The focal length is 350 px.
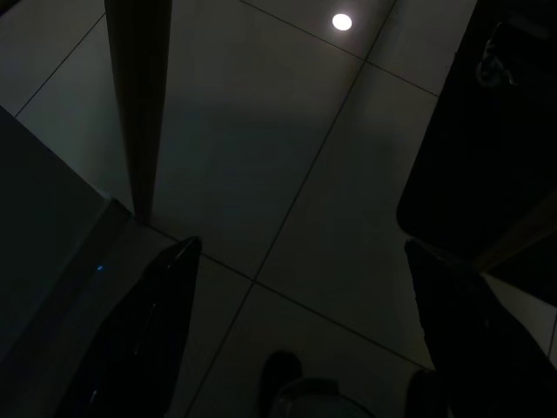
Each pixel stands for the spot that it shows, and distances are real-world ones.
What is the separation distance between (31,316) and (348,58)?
32.77 inches

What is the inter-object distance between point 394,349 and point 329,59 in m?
0.667

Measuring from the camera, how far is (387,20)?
0.880m

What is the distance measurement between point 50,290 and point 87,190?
16.9 centimetres

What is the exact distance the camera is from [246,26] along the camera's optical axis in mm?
845

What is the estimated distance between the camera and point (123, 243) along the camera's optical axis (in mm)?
636

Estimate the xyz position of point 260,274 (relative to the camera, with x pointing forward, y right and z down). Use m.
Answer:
(0.670, -0.032, 0.127)

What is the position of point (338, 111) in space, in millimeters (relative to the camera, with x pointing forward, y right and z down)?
(815, 145, -229)

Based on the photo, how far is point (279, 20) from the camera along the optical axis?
862mm

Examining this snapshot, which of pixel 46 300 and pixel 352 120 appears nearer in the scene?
pixel 46 300

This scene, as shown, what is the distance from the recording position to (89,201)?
21.89 inches

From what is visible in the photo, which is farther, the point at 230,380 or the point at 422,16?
the point at 422,16

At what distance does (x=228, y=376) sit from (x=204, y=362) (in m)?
0.048

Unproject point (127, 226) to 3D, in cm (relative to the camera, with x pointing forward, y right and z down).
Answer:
(64.7, -28.1, 3.4)

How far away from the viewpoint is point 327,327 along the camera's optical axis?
65.1 cm

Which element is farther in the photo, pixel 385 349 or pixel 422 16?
pixel 422 16

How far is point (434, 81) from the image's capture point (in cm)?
84.8

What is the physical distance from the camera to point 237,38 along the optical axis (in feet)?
2.736

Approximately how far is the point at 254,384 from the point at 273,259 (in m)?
0.224

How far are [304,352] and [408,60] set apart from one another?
0.725m

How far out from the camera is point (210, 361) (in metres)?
0.608
